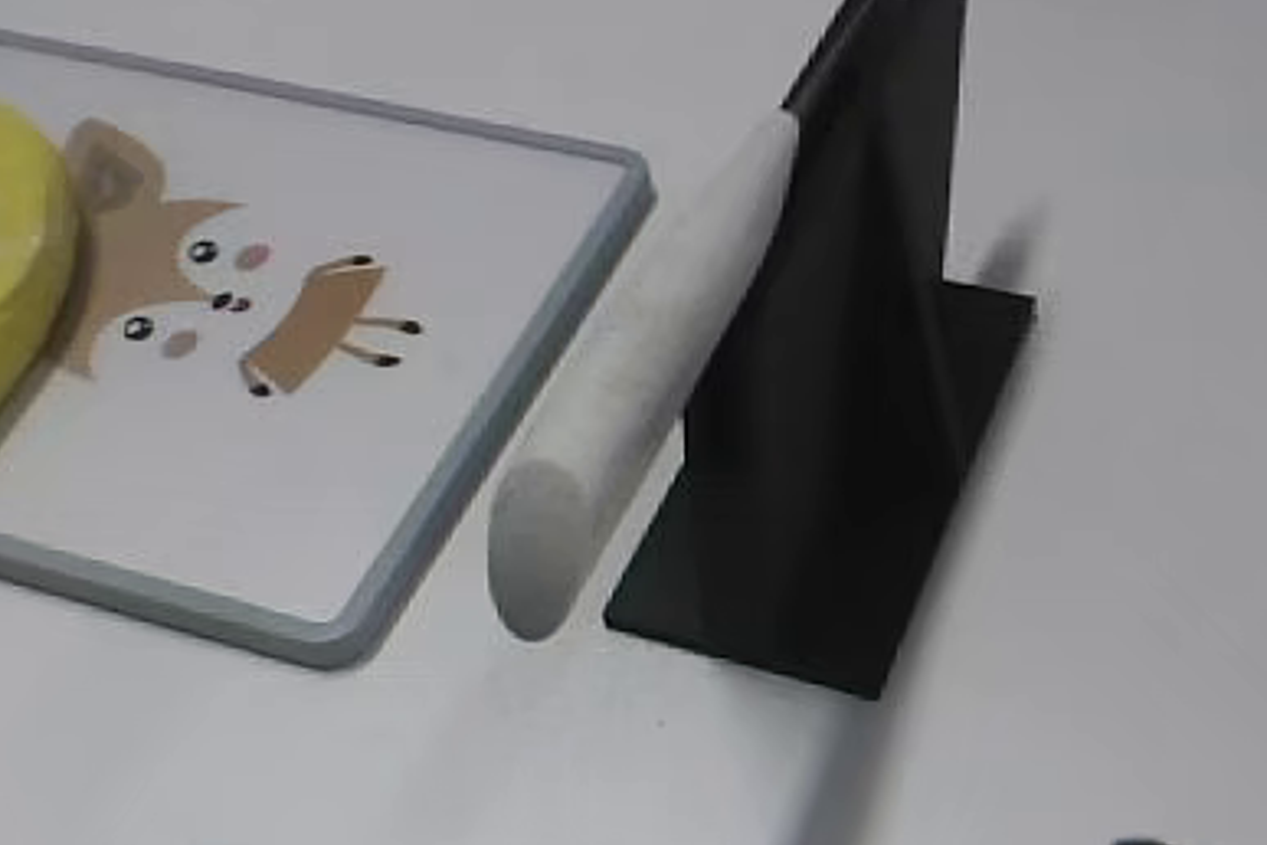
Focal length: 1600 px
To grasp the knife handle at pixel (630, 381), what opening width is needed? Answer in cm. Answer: About 2.2 cm.
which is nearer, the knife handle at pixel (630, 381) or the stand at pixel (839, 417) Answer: The knife handle.
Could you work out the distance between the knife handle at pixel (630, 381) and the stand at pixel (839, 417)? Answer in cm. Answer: About 14.3 cm.
